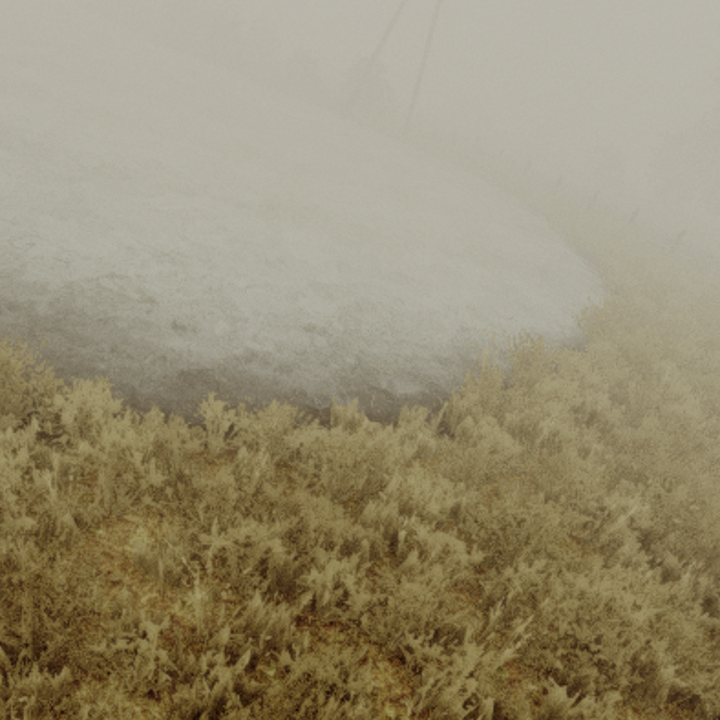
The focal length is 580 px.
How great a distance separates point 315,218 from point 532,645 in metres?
11.1

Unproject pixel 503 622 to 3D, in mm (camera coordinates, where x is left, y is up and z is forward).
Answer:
(-931, -1701, 3574)

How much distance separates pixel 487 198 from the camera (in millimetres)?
24459

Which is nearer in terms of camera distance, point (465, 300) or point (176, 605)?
point (176, 605)

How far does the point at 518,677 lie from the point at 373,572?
1.16 m

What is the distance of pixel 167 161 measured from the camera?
44.8ft

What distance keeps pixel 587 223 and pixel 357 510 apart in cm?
2057

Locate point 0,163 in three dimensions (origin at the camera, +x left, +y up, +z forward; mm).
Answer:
(5720, 3054, 9978)

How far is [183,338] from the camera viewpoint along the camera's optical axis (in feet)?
20.9

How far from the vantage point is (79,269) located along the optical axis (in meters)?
7.17

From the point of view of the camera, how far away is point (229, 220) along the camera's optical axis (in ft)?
36.6

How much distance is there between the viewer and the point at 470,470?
5237 millimetres

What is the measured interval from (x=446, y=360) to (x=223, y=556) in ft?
17.2

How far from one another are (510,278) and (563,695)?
37.8ft

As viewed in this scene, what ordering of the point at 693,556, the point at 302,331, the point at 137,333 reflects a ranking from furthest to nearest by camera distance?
the point at 302,331 → the point at 137,333 → the point at 693,556

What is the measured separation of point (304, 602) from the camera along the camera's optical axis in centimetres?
324

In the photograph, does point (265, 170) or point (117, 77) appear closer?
point (265, 170)

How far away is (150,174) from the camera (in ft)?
40.3

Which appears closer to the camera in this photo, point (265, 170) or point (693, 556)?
point (693, 556)

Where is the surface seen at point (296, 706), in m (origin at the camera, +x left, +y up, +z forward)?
(0.32, -1.74, 2.74)

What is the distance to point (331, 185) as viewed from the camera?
17.2 m

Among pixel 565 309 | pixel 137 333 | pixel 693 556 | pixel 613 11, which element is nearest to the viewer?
pixel 693 556
